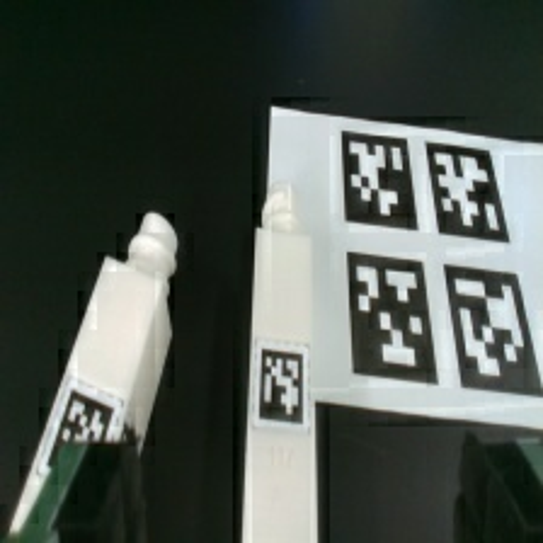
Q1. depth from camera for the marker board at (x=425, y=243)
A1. 0.250 metres.

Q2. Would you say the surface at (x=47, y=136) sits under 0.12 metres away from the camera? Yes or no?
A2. No.

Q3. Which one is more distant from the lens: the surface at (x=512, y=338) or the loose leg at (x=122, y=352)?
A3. The surface at (x=512, y=338).

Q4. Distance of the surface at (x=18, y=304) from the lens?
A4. 0.215 metres.

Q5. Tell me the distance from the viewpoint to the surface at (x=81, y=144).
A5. 0.259 metres.

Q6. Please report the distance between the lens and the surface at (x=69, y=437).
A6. 0.163 metres.

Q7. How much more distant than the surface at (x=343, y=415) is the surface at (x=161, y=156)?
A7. 0.054 metres.

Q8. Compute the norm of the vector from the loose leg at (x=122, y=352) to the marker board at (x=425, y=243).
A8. 0.186 metres.

